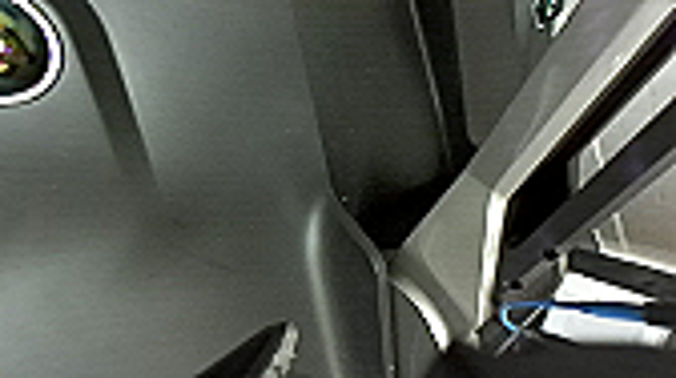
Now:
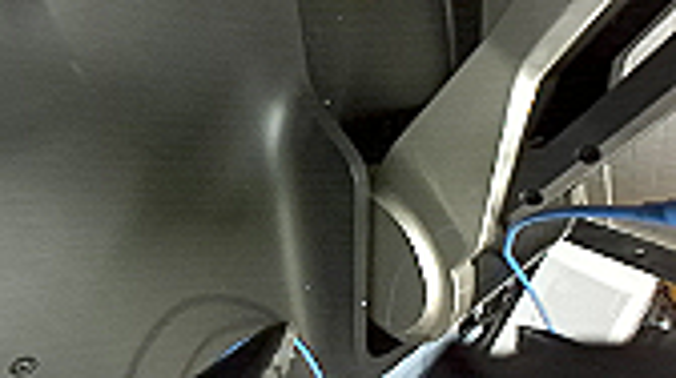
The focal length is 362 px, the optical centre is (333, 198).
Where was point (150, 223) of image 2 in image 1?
[223, 319]
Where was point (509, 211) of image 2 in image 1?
[499, 292]
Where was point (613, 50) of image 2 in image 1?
[568, 153]
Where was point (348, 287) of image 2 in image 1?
[376, 353]
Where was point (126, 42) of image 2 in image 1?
[206, 191]
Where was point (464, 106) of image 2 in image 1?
[455, 215]
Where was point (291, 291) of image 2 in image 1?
[329, 359]
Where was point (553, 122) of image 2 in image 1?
[524, 223]
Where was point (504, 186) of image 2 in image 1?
[493, 275]
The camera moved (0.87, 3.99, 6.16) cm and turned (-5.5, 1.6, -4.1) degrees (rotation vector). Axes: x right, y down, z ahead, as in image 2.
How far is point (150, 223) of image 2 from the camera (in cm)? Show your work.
In image 1: (223, 319)
Lens distortion: small
Corrected for the turn = (223, 319) rotated by (5.5, -1.6, 4.1) degrees = (208, 274)
Disparity in x = 208 − 150 = 58 px
Pixels from centre = 208 − 333 = -125 px
Depth = (focal length × move right − pixels from centre × move ahead) / disparity = (362 × 0.87 − (-125) × 6.16) / 58 = (314.94 − (-770)) / 58 = 1084.94 / 58 = 18.7 cm
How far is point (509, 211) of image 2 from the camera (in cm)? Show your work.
In image 1: (499, 292)
Lens distortion: small
Corrected for the turn = (499, 292) rotated by (5.5, -1.6, 4.1) degrees = (478, 266)
Disparity in y = 266 − 211 = 55 px
Pixels from centre = 266 − 198 = 68 px
Depth = (focal length × move down − pixels from centre × move ahead) / disparity = (362 × 3.99 − 68 × 6.16) / 55 = (1444.38 − 418.88) / 55 = 1025.5 / 55 = 18.6 cm
